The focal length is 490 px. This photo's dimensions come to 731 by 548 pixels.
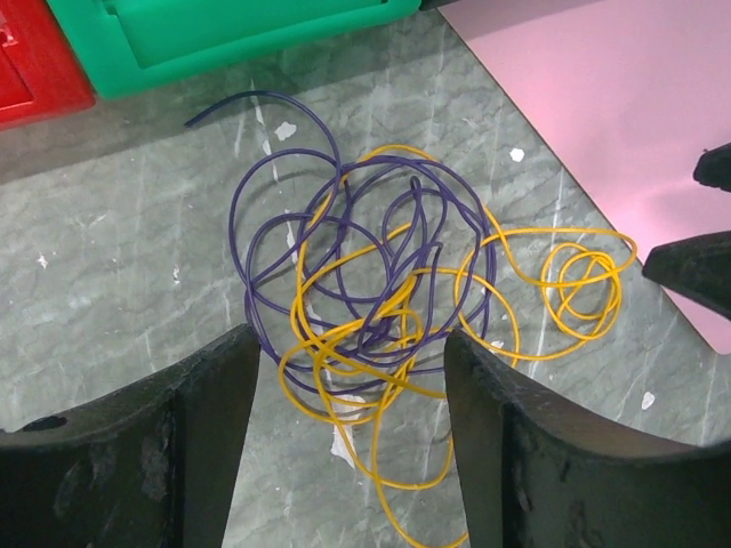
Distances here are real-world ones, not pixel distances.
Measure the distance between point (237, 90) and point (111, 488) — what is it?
170 mm

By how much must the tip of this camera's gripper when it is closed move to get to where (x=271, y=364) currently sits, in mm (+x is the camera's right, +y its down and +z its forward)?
(-36, 20, 62)

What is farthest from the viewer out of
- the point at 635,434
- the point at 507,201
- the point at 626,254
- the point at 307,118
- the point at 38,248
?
the point at 626,254

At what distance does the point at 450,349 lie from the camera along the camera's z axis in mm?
134

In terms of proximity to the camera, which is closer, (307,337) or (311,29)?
(311,29)

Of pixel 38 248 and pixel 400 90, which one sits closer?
pixel 38 248

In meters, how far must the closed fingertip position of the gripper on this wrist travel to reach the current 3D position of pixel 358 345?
0.072

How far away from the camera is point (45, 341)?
185 mm

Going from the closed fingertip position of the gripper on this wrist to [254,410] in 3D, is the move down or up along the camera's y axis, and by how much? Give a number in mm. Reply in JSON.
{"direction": "down", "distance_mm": 40}

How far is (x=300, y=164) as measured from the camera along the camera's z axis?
20.9 cm

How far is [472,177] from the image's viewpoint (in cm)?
23.3

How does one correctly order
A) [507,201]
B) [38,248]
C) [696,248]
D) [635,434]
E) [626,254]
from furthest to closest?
[626,254] → [507,201] → [38,248] → [696,248] → [635,434]

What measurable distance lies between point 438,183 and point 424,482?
14.3cm

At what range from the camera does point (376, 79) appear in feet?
0.709

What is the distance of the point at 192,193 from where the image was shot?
0.197m

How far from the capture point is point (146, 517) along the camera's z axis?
0.075m

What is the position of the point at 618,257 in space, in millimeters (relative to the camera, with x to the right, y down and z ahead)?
(136, -9, 262)

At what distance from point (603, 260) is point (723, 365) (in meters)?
0.114

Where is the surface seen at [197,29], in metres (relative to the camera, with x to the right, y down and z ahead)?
(-0.054, -0.078, 0.157)

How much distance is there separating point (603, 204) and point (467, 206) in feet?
0.260

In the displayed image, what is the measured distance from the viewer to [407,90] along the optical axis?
0.725ft

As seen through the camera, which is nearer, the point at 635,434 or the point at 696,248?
the point at 635,434

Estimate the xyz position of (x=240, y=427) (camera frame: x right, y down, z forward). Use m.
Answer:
(-0.032, 0.040, 0.128)

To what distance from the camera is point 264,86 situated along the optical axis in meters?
0.203

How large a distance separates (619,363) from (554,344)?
0.046m

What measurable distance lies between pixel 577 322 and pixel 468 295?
0.066 meters

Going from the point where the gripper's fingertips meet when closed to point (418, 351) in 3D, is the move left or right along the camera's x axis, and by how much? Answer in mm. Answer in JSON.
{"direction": "right", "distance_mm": 30}
